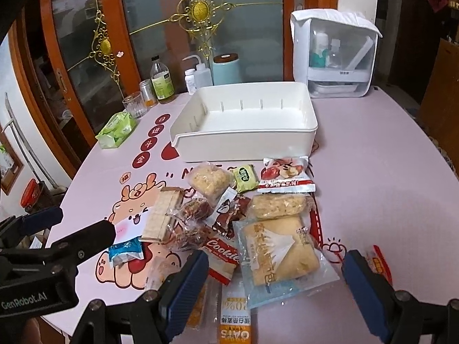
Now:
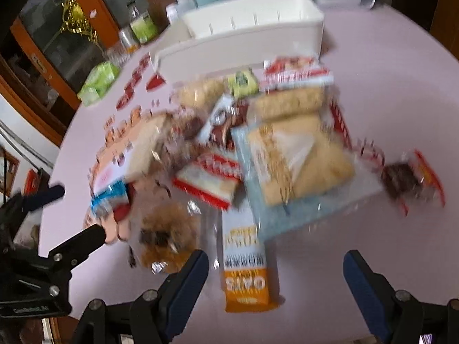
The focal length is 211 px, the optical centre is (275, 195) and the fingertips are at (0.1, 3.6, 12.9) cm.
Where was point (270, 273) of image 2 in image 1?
[252, 330]
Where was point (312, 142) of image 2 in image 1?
[291, 242]
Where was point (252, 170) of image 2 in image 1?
[246, 258]
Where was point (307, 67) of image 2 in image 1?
[296, 175]
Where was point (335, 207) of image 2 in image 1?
[302, 290]
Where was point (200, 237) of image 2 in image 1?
[205, 299]
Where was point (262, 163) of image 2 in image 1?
[254, 254]
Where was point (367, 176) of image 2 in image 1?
[328, 269]
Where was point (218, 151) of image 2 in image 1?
[222, 238]
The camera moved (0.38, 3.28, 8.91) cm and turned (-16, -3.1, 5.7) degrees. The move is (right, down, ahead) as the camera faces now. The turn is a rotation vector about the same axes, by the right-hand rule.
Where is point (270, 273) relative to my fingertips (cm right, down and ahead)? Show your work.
In image 1: (252, 330)
Lens distortion: too large to triangulate
Depth ≈ 19.3 cm
Right of the camera ≈ -0.5 cm
Down from the camera ≈ 7.5 cm
Offset = (right, down, depth) - fingertips = (-0.5, 7.5, 19.3) - (0.1, 3.6, 12.9) = (-0.6, 3.9, 6.4) cm
Between the fingers? no
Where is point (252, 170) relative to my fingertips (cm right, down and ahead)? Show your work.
In image 1: (246, 258)
Lens distortion: too large to triangulate
Depth ≈ 20.0 cm
Right of the camera = (x - centre x) × depth / focal length = (252 - 275) × 20.0 / 211 = -2.2 cm
Down from the camera = (y - centre y) × depth / focal length = (170 - 195) × 20.0 / 211 = -2.4 cm
Offset = (right, down, depth) - fingertips = (-2.2, -2.4, 20.0) - (0.1, 3.6, 12.9) = (-2.3, -6.0, 7.1) cm
Between the fingers? no
